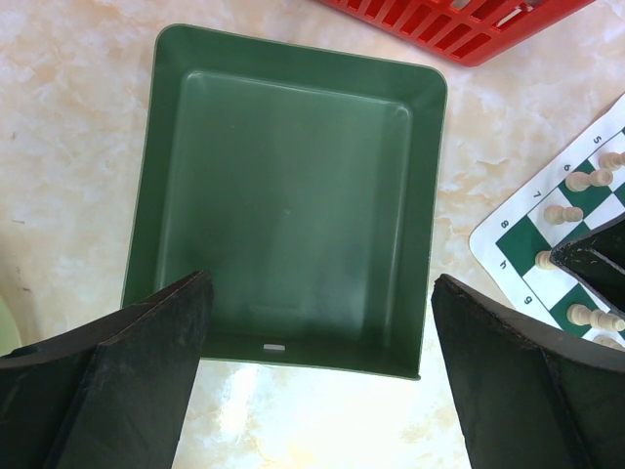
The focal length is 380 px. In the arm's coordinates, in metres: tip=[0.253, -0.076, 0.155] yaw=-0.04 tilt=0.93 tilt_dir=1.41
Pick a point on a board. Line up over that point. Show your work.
Board: pixel (506, 241)
Where the gripper would land: (293, 269)
Offset right in the picture ≈ 0.172 m
Offset up in the picture ≈ 0.021 m
Picture right, in the arm's axes = (cos(yaw), sin(yaw)) = (cos(-0.04), sin(-0.04)) = (0.999, -0.040)
Picture up, in the arm's axes = (-sin(yaw), cos(yaw)) = (0.040, 0.999)
Move = offset right · picture right + offset up · picture up = 0.172 · (0.999, -0.040) + 0.021 · (0.040, 0.999) = (0.173, 0.014) m
Goal = tip + move = (0.253, -0.076) + (0.173, 0.014) = (0.426, -0.062) m
Length of the move = √(0.173² + 0.014²) = 0.174 m
Lined up to begin with (within 0.02 m)? 0.174 ≥ 0.02, so no
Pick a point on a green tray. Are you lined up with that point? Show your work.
Green tray: pixel (291, 156)
Where the gripper would land: (293, 269)
Offset right in the picture ≈ -0.002 m
Offset up in the picture ≈ 0.085 m
Picture right, in the arm's axes = (cos(yaw), sin(yaw)) = (cos(-0.04), sin(-0.04)) = (0.999, -0.040)
Picture up, in the arm's axes = (-sin(yaw), cos(yaw)) = (0.040, 0.999)
Move = offset right · picture right + offset up · picture up = -0.002 · (0.999, -0.040) + 0.085 · (0.040, 0.999) = (0.001, 0.085) m
Goal = tip + move = (0.253, -0.076) + (0.001, 0.085) = (0.254, 0.009) m
Length of the move = √(0.001² + 0.085²) = 0.085 m
Lined up (within 0.02 m)? 0.085 ≥ 0.02, so no
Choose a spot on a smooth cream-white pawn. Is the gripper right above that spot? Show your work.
Smooth cream-white pawn: pixel (600, 319)
Where the gripper would land: (293, 269)
Offset right in the picture ≈ 0.231 m
Offset up in the picture ≈ -0.040 m
Picture right, in the arm's axes = (cos(yaw), sin(yaw)) = (cos(-0.04), sin(-0.04)) = (0.999, -0.040)
Picture up, in the arm's axes = (-sin(yaw), cos(yaw)) = (0.040, 0.999)
Move = offset right · picture right + offset up · picture up = 0.231 · (0.999, -0.040) + (-0.040) · (0.040, 0.999) = (0.229, -0.049) m
Goal = tip + move = (0.253, -0.076) + (0.229, -0.049) = (0.482, -0.125) m
Length of the move = √(0.229² + (-0.049)²) = 0.234 m
Lined up (within 0.02 m)? 0.234 ≥ 0.02, so no
